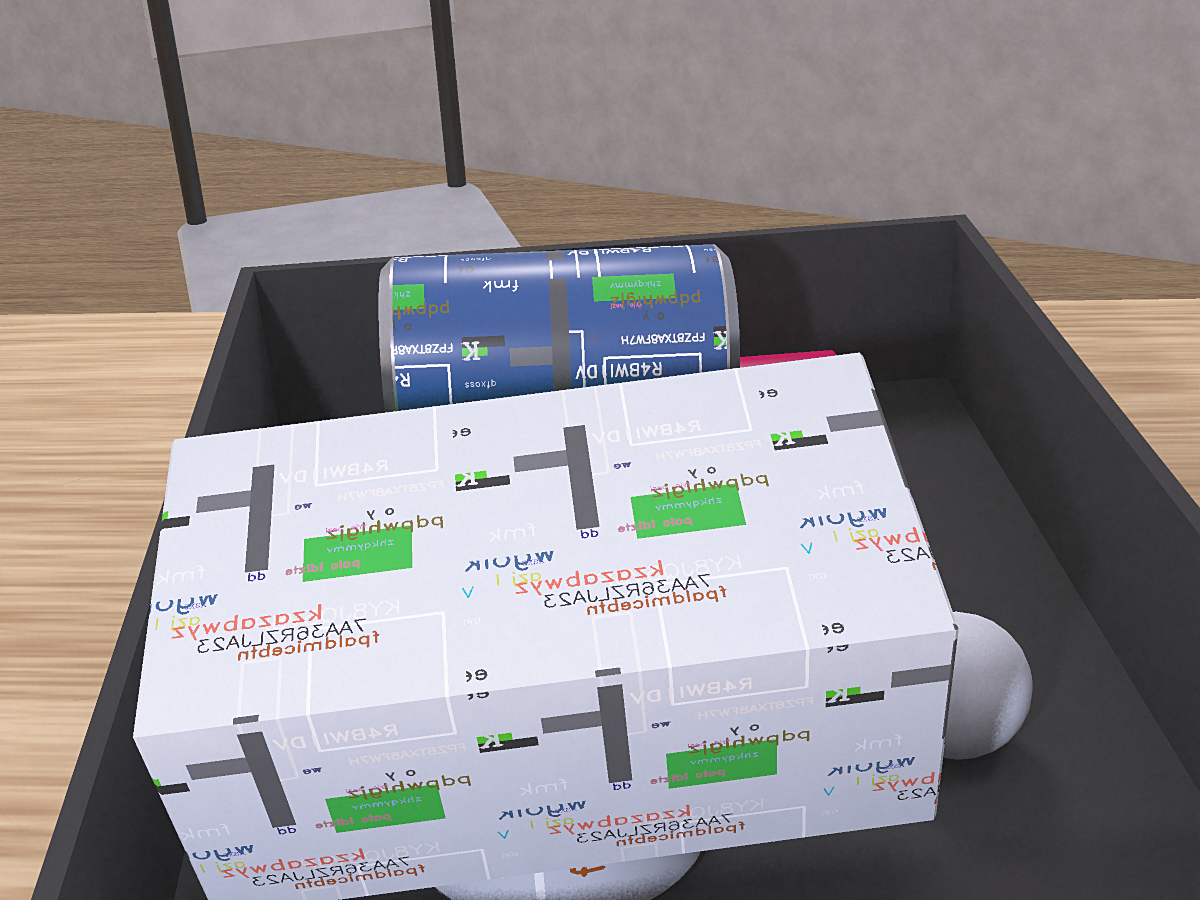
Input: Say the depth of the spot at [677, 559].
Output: approx. 36.8 cm
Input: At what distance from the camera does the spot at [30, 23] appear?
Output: approx. 438.5 cm
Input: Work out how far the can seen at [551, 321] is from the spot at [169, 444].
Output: approx. 22.4 cm
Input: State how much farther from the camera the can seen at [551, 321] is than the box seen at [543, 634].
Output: approx. 18.3 cm
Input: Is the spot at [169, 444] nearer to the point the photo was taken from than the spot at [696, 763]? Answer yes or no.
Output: no
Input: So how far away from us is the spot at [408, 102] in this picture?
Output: approx. 388.9 cm
